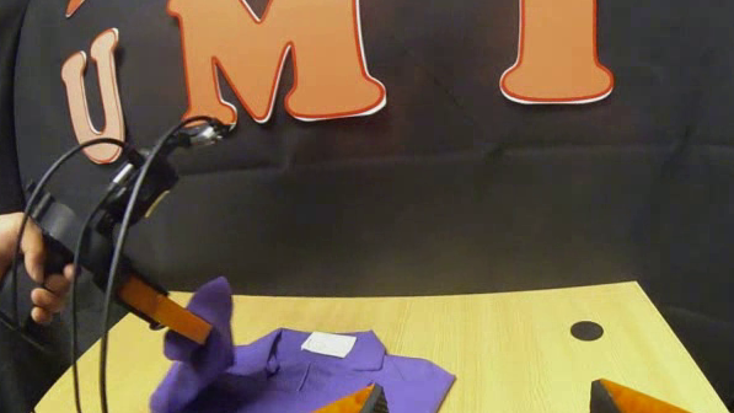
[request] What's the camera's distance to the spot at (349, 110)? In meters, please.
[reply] I'd estimate 0.540 m.
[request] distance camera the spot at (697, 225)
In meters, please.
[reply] The depth is 0.502 m.
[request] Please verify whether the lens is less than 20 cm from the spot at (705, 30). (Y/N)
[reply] N
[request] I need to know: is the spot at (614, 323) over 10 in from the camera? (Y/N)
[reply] Y
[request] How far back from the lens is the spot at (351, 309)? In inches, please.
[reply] Its depth is about 28.4 in.
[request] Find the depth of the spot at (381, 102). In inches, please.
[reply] It's roughly 20.6 in from the lens.
